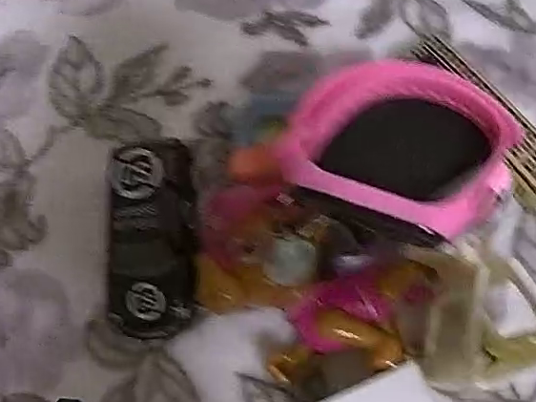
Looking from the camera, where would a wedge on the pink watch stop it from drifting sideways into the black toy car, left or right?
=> left
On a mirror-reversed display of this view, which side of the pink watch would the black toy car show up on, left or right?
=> right
